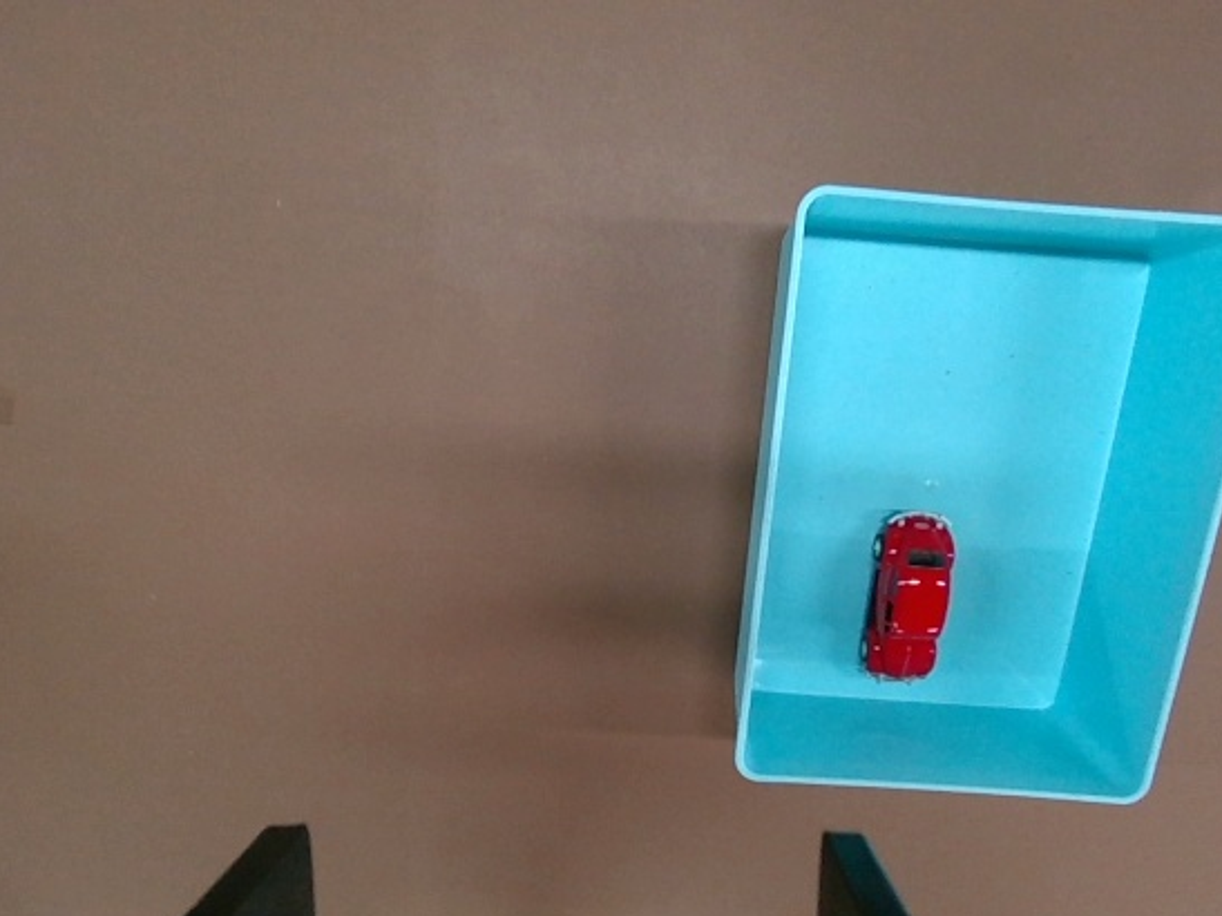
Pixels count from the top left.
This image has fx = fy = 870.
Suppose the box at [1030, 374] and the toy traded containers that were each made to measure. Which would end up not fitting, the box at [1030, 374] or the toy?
the box
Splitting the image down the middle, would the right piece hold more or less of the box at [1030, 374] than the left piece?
more
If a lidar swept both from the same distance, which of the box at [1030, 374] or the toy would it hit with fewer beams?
the toy
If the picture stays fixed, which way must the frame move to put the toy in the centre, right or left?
right
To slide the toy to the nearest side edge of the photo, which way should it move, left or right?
right
